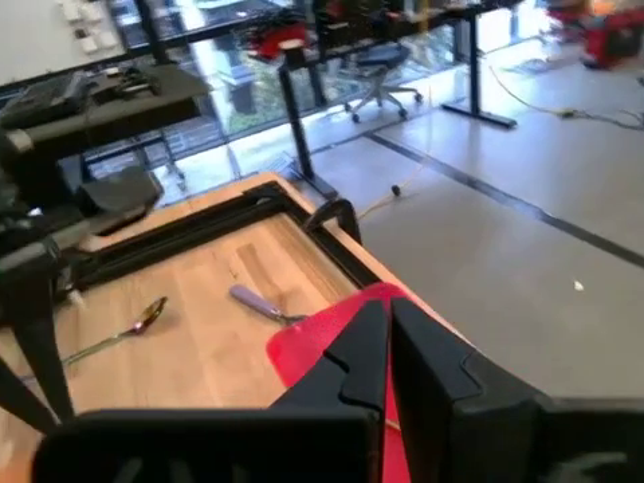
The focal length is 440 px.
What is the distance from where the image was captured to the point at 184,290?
1.857 ft

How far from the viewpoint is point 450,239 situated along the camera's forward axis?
6.546 feet

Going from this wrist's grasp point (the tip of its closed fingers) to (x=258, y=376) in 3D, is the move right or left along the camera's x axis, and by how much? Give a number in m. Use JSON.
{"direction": "left", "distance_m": 0.077}

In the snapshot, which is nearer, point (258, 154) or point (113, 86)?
point (113, 86)

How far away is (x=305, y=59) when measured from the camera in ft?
7.239

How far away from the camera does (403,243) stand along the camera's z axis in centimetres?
204.1

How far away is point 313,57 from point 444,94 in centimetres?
172.8

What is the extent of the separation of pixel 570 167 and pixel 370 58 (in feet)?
5.722

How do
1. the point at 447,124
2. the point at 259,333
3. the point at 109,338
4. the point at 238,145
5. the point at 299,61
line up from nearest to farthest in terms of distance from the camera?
the point at 259,333 → the point at 109,338 → the point at 299,61 → the point at 447,124 → the point at 238,145

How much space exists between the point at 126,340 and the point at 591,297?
61.63 inches

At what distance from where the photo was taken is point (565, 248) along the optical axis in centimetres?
176.8

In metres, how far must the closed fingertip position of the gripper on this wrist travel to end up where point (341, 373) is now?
0.044

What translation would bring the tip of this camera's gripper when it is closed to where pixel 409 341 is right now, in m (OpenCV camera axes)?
(0.000, 0.000, -0.029)

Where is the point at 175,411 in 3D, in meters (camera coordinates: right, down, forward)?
(-0.012, 0.014, 0.036)

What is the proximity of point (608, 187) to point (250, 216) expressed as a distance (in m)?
2.089

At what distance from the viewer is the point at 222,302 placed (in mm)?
528

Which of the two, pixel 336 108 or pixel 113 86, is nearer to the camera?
pixel 113 86

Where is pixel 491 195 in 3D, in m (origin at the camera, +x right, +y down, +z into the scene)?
(0.888, -0.242, 2.233)

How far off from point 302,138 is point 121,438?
2.774 metres

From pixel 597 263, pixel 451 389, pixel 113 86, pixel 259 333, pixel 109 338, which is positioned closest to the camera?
pixel 451 389

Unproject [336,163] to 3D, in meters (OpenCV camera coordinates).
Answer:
(0.099, -0.535, 2.975)

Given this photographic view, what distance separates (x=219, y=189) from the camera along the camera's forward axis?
0.778m

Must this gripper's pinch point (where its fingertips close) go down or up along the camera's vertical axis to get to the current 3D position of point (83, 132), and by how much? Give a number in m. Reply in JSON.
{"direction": "up", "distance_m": 0.230}

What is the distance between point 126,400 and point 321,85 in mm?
3393

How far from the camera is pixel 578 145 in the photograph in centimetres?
249.8

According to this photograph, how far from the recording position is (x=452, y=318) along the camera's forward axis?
1.584 meters
